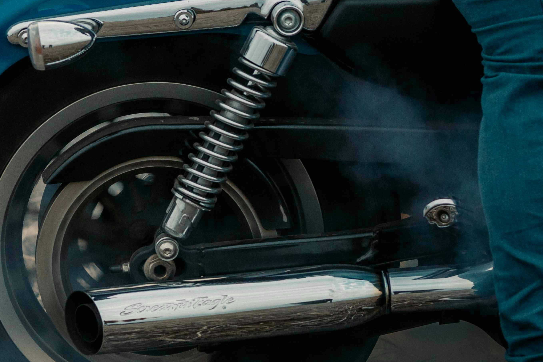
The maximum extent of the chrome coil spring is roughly 0.20 m.
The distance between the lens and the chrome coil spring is 1.57 m.
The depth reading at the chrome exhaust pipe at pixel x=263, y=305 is 1.58 m.
